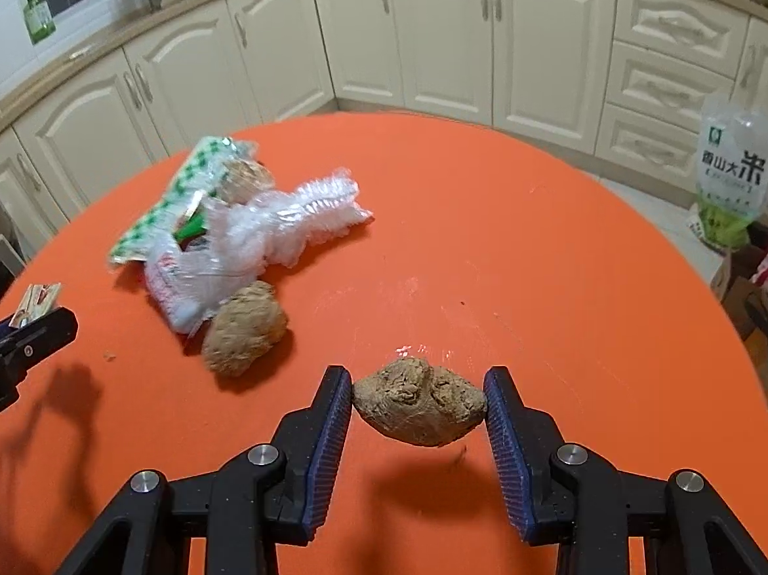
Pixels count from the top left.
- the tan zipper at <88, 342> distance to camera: not in the image
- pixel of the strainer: not in frame
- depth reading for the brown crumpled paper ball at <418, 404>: 4 inches
